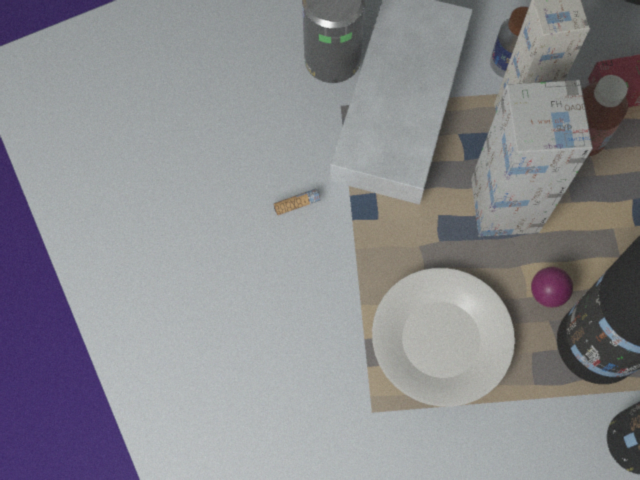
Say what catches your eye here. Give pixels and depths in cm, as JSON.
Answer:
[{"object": "ball", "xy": [552, 287], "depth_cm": 92.5}]

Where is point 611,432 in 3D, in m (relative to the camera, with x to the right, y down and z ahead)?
(0.286, 0.189, 0.894)

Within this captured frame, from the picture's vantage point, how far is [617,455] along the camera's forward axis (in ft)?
2.91

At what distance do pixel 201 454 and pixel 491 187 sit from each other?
393 millimetres

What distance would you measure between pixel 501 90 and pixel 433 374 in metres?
0.32

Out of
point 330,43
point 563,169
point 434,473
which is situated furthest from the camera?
point 330,43

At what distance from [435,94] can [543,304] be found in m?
0.26

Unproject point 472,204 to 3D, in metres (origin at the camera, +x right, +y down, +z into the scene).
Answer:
(0.168, -0.039, 1.002)

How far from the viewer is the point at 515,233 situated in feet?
3.24

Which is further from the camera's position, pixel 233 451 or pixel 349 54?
pixel 349 54

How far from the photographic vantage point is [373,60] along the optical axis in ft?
3.33

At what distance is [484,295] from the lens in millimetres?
949

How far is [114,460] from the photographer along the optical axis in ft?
5.80

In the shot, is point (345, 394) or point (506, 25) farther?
point (506, 25)

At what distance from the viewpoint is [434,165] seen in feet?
3.34

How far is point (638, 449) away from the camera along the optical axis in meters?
0.83

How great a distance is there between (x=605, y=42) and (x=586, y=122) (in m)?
0.32

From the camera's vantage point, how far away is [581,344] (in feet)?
2.86
